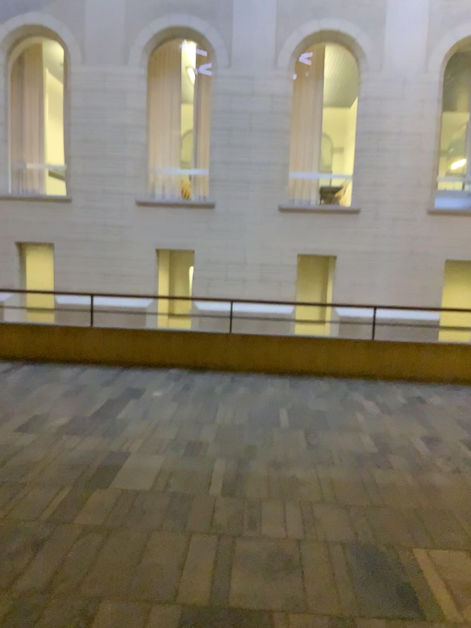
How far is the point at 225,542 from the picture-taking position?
9.07 feet

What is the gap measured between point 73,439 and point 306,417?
208 cm

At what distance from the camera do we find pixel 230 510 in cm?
311

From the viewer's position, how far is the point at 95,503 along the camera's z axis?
311 centimetres

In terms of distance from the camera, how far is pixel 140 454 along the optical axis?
152 inches

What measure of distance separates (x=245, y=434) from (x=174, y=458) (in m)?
0.78

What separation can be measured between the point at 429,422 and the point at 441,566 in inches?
91.4

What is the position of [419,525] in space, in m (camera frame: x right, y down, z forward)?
(1.07, 1.26, 3.03)

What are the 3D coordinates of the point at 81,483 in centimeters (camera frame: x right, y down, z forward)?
(-98, 112, 335)

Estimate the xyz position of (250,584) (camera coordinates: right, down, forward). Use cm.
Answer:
(7, 128, 243)

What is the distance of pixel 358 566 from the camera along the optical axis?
2.59 m

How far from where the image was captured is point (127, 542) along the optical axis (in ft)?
8.94

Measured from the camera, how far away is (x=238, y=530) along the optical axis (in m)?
2.89

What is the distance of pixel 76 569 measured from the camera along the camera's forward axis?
8.16 ft

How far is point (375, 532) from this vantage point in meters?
2.92
